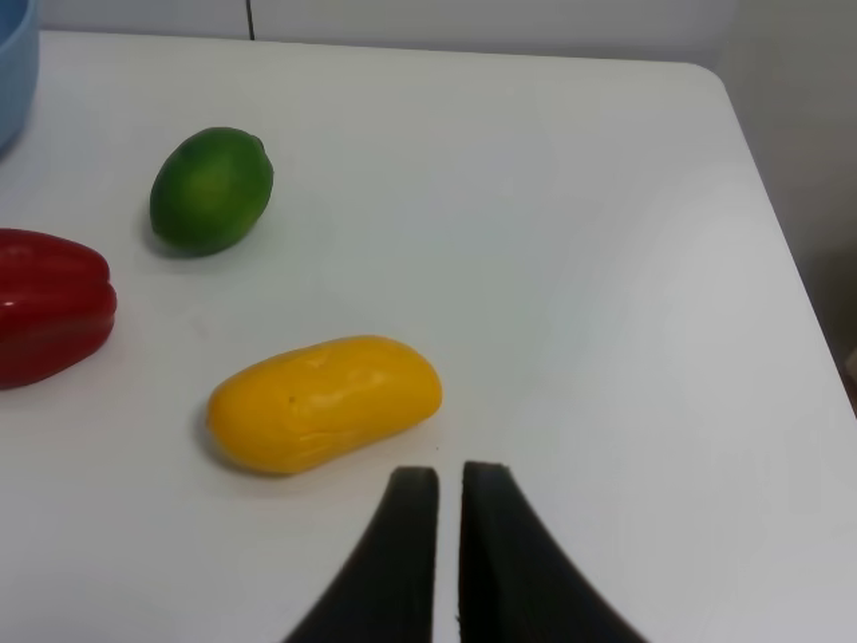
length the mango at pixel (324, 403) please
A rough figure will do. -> 0.11m
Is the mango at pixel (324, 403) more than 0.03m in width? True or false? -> True
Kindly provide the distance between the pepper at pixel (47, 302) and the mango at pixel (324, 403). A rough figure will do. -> 0.14m
